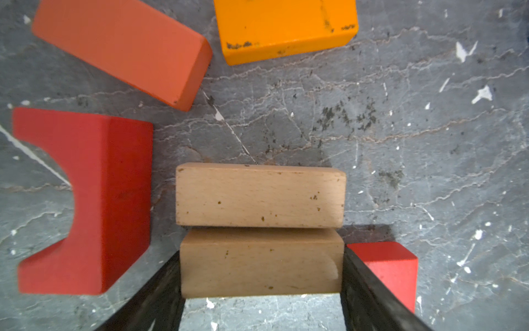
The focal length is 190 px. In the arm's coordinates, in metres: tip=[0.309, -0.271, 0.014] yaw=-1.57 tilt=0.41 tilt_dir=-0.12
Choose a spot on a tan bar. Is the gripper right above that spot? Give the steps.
Tan bar: pixel (262, 263)
Going straight down, the gripper lands at: (262, 263)
Error right in the image ≈ -0.001 m
Error up in the image ≈ 0.007 m
Image right, in the arm's axes = (cos(yaw), sin(yaw)) = (cos(-1.57), sin(-1.57)) = (0.001, -1.000)
Image up, in the arm's axes = (-sin(yaw), cos(yaw)) = (1.000, 0.001)
Move = error right × image right + error up × image up = -0.001 × (0.001, -1.000) + 0.007 × (1.000, 0.001) = (0.007, 0.001) m
New position = tip + move = (0.309, -0.271) + (0.007, 0.001) = (0.316, -0.270) m
Distance to move = √(0.007² + 0.001²) = 0.007 m
Lined up (within 0.02 m)? 0.007 < 0.02, so yes
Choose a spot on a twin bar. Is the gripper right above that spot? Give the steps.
Twin bar: pixel (259, 194)
Going straight down, the gripper lands at: (262, 263)
Error right in the image ≈ -0.002 m
Error up in the image ≈ 0.036 m
Image right, in the arm's axes = (cos(yaw), sin(yaw)) = (cos(-1.57), sin(-1.57)) = (0.001, -1.000)
Image up, in the arm's axes = (-sin(yaw), cos(yaw)) = (1.000, 0.001)
Move = error right × image right + error up × image up = -0.002 × (0.001, -1.000) + 0.036 × (1.000, 0.001) = (0.036, 0.002) m
New position = tip + move = (0.309, -0.271) + (0.036, 0.002) = (0.345, -0.269) m
Distance to move = √(0.036² + 0.002²) = 0.036 m
Lined up (within 0.02 m)? 0.036 ≥ 0.02, so no
